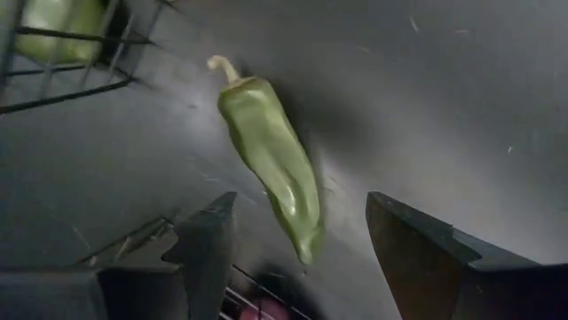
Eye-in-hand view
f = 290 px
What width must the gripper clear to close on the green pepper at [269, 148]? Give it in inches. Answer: 1.4
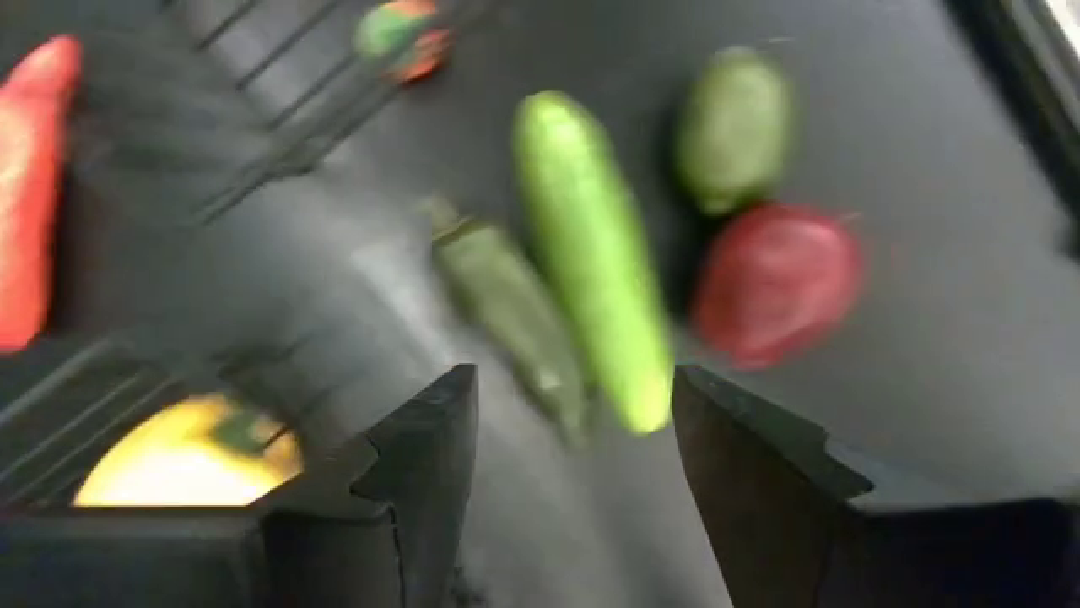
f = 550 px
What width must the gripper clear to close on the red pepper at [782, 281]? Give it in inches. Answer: 3.1
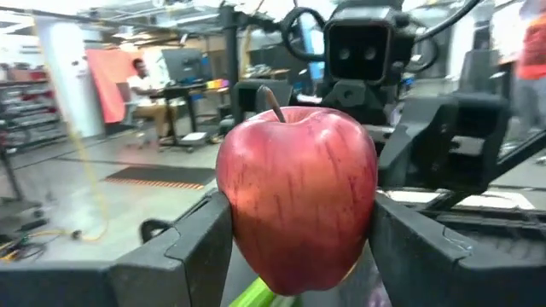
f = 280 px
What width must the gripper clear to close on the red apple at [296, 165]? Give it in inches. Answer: 1.9
